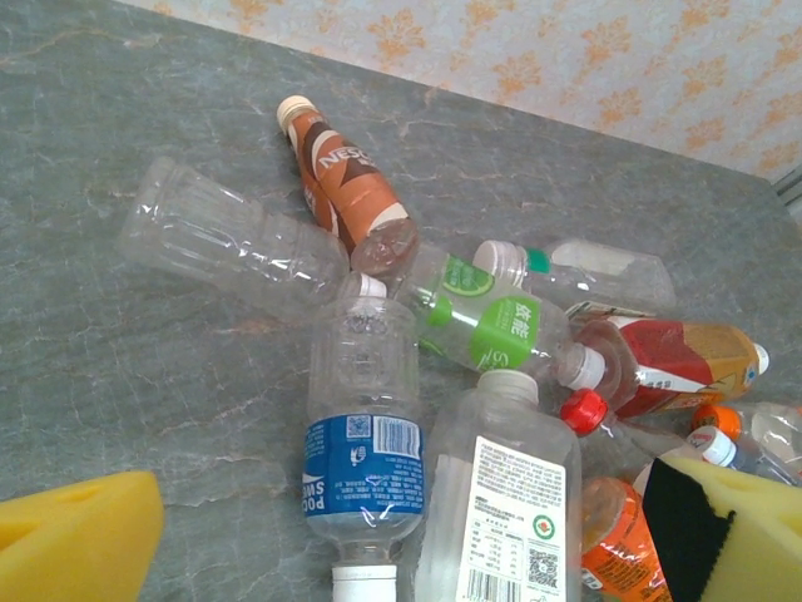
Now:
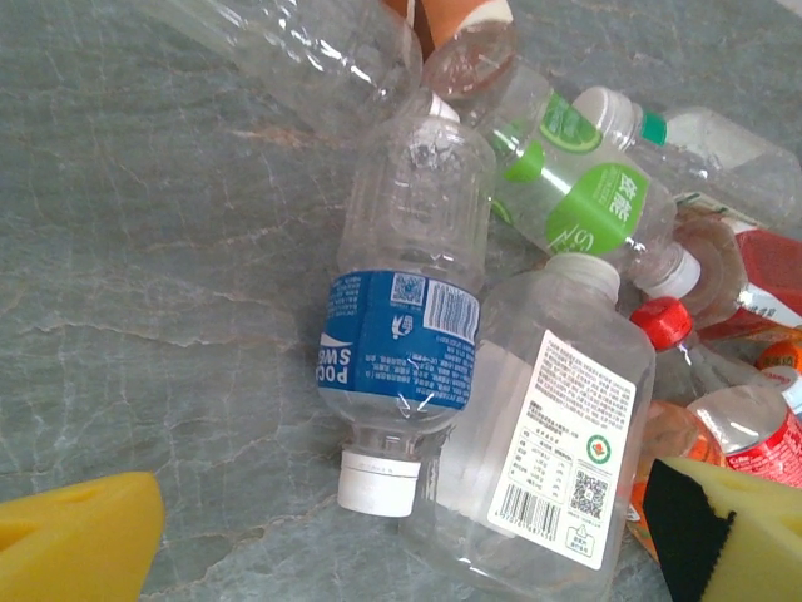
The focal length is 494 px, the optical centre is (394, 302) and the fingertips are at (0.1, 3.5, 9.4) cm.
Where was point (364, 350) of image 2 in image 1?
[333, 479]
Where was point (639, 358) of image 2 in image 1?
[564, 443]
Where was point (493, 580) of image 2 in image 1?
out of view
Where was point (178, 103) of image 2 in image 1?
[175, 319]
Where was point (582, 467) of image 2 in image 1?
[532, 545]
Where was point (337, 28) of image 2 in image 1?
[281, 251]
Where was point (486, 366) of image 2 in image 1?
[438, 476]
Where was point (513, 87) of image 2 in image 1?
[417, 260]
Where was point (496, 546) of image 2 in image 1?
out of view
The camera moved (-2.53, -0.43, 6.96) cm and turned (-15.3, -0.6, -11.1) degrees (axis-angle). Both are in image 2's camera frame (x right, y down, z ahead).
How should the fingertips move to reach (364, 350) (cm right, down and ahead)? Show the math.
Match in image 1: (333, 479)
Lens distortion: small
Without the rotation = (333, 479) rotated by (15.3, 0.6, 11.1) degrees = (323, 327)
Disparity in x = 323 - 364 = -41 px
Pixels from centre = 323 - 394 = -71 px
Depth = (focal length × move right - pixels from centre × move ahead) / disparity = (494 × (-2.53) - (-71) × 6.96) / (-41) = (-1249.82 - (-494.16)) / (-41) = -755.66 / (-41) = 18.4 cm
Right of the camera = (x - centre x) × depth / focal length = (364 - 394) × 18.4 / 494 = -1.1 cm
Down from the camera = (y - centre y) × depth / focal length = (350 - 302) × 18.4 / 494 = 1.8 cm
Offset = (right, down, depth) - fingertips = (-1.1, 1.8, 18.4) - (0.1, 3.5, 9.4) = (-1.2, -1.7, 9.0) cm
If I closed now, would that point be between the fingertips? no
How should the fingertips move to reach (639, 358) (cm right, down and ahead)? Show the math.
Match in image 1: (564, 443)
Lens distortion: small
Without the rotation = (564, 443) rotated by (15.3, 0.6, 11.1) degrees = (545, 337)
Disparity in x = 545 - 639 = -94 px
Pixels from centre = 545 - 394 = 151 px
Depth = (focal length × move right - pixels from centre × move ahead) / disparity = (494 × (-2.53) - 151 × 6.96) / (-94) = (-1249.82 - 1050.96) / (-94) = -2300.78 / (-94) = 24.5 cm
Right of the camera = (x - centre x) × depth / focal length = (639 - 394) × 24.5 / 494 = 12.2 cm
Down from the camera = (y - centre y) × depth / focal length = (358 - 302) × 24.5 / 494 = 2.8 cm
Offset = (right, down, depth) - fingertips = (12.2, 2.8, 24.5) - (0.1, 3.5, 9.4) = (12.1, -0.7, 15.1) cm
If I closed now, would that point be between the fingertips? no
